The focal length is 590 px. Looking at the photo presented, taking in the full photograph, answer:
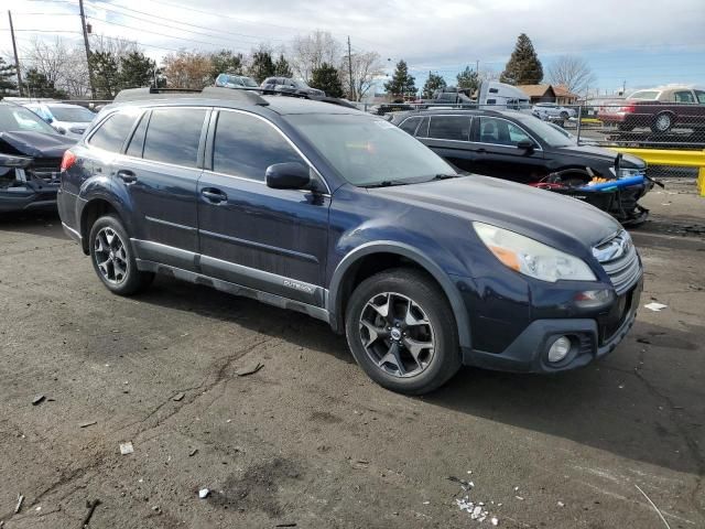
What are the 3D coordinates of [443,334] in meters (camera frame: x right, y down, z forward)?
(0.52, 0.40, 3.37)

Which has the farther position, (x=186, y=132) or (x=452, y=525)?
(x=186, y=132)

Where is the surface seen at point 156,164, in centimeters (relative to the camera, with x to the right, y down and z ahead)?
(-159, -81, 480)

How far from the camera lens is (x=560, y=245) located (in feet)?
10.7

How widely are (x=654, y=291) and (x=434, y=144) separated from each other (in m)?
5.08

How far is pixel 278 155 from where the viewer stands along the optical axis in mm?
4133

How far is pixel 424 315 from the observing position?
346cm

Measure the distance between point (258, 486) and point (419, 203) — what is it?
6.05 feet

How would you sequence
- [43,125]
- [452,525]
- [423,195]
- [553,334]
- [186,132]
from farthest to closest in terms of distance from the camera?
[43,125], [186,132], [423,195], [553,334], [452,525]

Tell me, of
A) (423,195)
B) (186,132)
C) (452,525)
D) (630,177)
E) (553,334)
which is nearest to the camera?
(452,525)

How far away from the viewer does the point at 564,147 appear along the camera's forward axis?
936 centimetres

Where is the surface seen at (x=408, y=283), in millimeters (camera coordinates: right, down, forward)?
(327, 113, 3475)

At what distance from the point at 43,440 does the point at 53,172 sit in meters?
6.36

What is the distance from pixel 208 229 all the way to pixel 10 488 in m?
2.21

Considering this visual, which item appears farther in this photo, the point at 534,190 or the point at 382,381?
the point at 534,190

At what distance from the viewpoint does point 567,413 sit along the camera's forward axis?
3471 mm

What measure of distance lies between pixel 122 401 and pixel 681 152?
12131 millimetres

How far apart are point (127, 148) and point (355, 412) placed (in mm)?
3164

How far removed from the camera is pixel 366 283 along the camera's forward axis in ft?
12.1

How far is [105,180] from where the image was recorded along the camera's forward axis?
512cm

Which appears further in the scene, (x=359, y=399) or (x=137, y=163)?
(x=137, y=163)

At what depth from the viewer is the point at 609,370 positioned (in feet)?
13.2

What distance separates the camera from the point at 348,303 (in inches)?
149
